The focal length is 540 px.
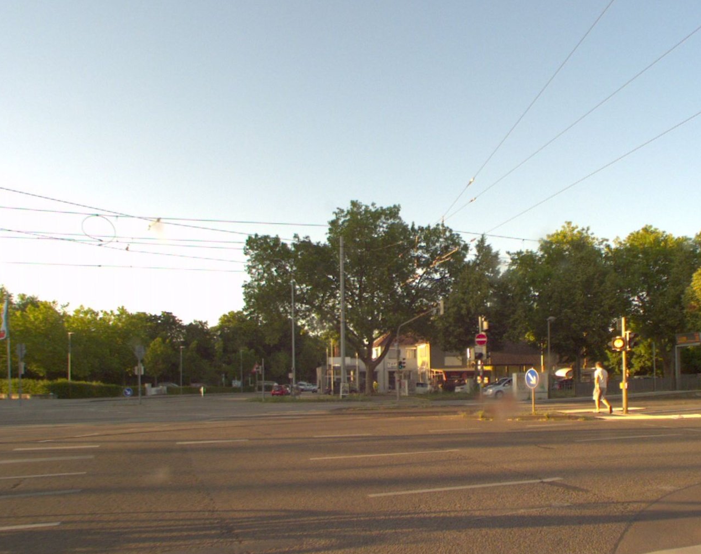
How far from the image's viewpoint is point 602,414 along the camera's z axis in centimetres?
1524

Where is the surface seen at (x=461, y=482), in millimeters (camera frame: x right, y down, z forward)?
(1402, 2534, 6399)

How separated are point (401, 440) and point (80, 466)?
5761 mm

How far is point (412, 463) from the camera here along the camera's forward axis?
777cm

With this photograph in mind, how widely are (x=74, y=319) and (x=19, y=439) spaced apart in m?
76.3

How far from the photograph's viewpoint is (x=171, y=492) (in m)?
6.02

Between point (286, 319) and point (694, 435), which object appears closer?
point (694, 435)

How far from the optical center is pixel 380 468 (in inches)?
288

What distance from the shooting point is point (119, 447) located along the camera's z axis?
9678 mm

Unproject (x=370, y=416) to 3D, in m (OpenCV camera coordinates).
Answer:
(0.59, 4.00, 15.23)

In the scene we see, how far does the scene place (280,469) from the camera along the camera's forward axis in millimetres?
7294

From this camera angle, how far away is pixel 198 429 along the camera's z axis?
12264mm

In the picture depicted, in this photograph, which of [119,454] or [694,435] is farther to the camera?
[694,435]

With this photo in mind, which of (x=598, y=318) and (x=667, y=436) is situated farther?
(x=598, y=318)

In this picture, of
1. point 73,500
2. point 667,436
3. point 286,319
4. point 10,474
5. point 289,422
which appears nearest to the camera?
point 73,500

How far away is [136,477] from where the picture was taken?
6.89m

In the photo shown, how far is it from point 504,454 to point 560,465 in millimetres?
1194

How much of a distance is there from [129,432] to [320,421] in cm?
465

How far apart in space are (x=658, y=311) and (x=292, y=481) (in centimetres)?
4842

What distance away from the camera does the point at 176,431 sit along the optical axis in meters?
11.9

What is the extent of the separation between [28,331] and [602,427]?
241ft

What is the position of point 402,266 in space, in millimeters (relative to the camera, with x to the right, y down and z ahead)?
(4251, -761, 44244)

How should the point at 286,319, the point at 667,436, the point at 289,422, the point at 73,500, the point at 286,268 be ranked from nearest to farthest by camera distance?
the point at 73,500 → the point at 667,436 → the point at 289,422 → the point at 286,268 → the point at 286,319
